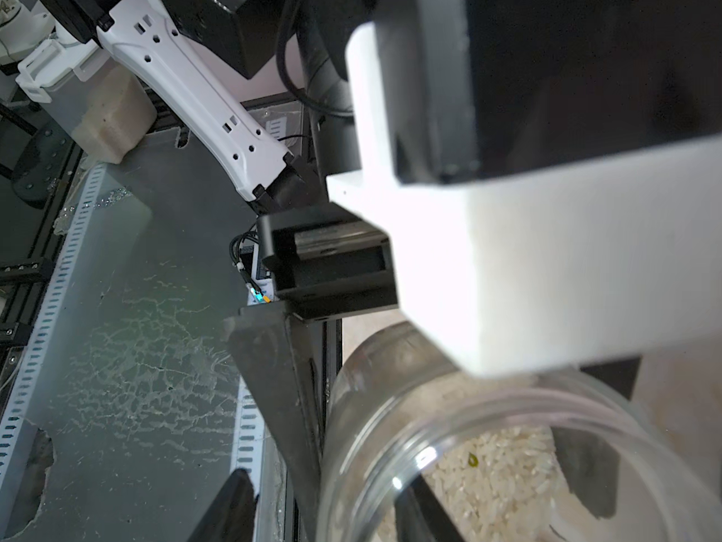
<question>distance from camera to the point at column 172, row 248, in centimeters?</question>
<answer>57.0 centimeters.</answer>
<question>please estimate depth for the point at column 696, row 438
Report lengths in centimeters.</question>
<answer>38.0 centimeters.</answer>
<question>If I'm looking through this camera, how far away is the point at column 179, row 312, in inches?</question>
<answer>20.5 inches.</answer>
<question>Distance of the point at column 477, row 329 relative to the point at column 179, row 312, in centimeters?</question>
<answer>55.7 centimeters.</answer>
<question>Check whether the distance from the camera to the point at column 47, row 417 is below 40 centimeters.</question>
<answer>Nope.</answer>
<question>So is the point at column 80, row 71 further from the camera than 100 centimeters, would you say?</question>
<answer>Nope.</answer>
